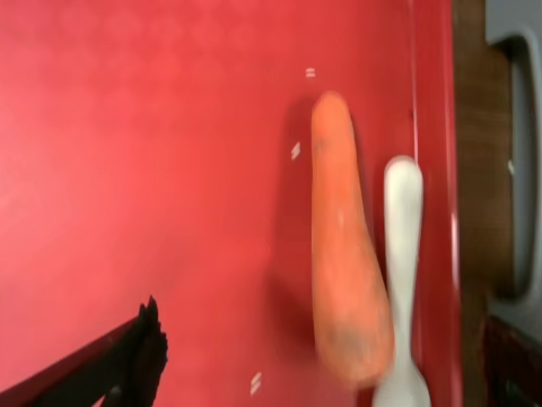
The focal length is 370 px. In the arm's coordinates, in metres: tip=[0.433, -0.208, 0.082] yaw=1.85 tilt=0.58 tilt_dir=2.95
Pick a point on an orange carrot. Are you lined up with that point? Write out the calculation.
Orange carrot: pixel (351, 312)
Where the gripper would land: (268, 284)
Offset right in the image ≈ 0.030 m
Offset up in the image ≈ -0.009 m
Image right, in the arm's axes = (cos(yaw), sin(yaw)) = (cos(1.85), sin(1.85)) = (-0.276, 0.961)
Image up, in the arm's axes = (-sin(yaw), cos(yaw)) = (-0.961, -0.276)
Move = offset right × image right + offset up × image up = 0.030 × (-0.276, 0.961) + (-0.009) × (-0.961, -0.276) = (0.000, 0.031) m
Target = tip + move = (0.433, -0.208) + (0.000, 0.031) = (0.433, -0.177) m
Length of the move = √(0.000² + 0.031²) = 0.031 m
Lined up (within 0.02 m)? 0.031 ≥ 0.02, so no
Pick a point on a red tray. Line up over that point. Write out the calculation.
Red tray: pixel (136, 101)
Where the gripper would land: (268, 284)
Offset right in the image ≈ -0.061 m
Offset up in the image ≈ 0.081 m
Image right, in the arm's axes = (cos(yaw), sin(yaw)) = (cos(1.85), sin(1.85)) = (-0.276, 0.961)
Image up, in the arm's axes = (-sin(yaw), cos(yaw)) = (-0.961, -0.276)
Move = offset right × image right + offset up × image up = -0.061 × (-0.276, 0.961) + 0.081 × (-0.961, -0.276) = (-0.061, -0.081) m
Target = tip + move = (0.433, -0.208) + (-0.061, -0.081) = (0.372, -0.289) m
Length of the move = √((-0.061)² + (-0.081)²) = 0.101 m
Lined up before moving (within 0.02 m)? 0.101 ≥ 0.02, so no
